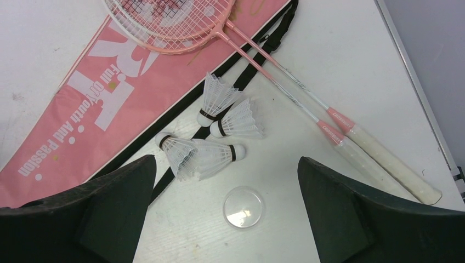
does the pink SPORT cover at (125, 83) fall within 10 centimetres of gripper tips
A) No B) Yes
A)
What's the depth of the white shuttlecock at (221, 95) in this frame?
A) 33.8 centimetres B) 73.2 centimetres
A)
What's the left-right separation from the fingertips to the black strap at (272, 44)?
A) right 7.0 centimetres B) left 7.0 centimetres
A)
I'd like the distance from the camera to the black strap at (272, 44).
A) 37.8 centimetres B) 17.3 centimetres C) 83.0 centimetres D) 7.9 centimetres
A)
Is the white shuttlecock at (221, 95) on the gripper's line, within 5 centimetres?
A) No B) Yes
A)
